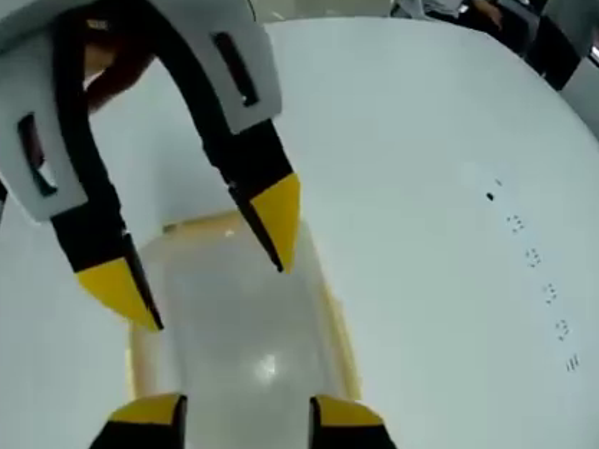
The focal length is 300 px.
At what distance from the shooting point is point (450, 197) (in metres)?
0.288

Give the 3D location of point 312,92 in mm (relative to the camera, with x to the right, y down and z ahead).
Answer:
(23, -173, 369)

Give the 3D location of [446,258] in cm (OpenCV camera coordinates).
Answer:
(13.5, 2.8, 25.1)

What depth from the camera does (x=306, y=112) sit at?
1.130 ft

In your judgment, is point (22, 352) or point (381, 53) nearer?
point (22, 352)

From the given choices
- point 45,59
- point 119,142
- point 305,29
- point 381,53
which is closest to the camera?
point 45,59

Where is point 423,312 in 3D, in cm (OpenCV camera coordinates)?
(10.3, 6.8, 22.5)

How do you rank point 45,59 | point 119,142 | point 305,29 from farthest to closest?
point 305,29 → point 119,142 → point 45,59

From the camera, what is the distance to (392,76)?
0.407 m

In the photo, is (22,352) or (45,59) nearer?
(45,59)

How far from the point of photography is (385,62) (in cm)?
43.3

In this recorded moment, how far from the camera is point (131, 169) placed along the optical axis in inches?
11.56

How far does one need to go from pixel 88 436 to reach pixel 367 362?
0.231m

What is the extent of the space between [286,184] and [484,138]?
369mm

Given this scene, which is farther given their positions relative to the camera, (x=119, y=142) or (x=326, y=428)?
(x=119, y=142)

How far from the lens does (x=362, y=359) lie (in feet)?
0.670

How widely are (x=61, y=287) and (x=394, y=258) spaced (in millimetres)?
309

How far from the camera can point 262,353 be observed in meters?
0.203

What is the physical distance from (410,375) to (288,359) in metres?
0.096

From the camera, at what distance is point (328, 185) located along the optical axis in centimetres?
28.6

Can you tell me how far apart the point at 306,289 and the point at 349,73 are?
328 mm

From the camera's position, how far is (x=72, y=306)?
20.8cm

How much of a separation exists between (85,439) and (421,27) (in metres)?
0.901
